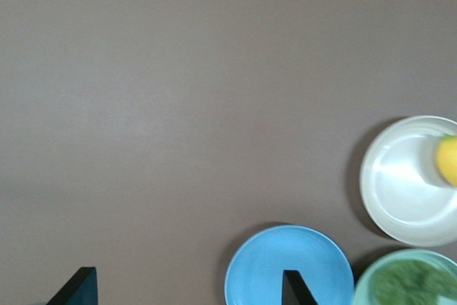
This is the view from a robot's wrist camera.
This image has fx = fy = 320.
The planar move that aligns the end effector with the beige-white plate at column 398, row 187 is 12.0 inches to the right and 0.0 inches up.
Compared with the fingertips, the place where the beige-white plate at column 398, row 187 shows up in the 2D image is higher.
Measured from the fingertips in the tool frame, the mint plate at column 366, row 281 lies 9.9 inches to the right, 5.7 inches down and 12.2 inches forward.
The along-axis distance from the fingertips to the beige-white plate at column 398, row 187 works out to 12.9 inches.
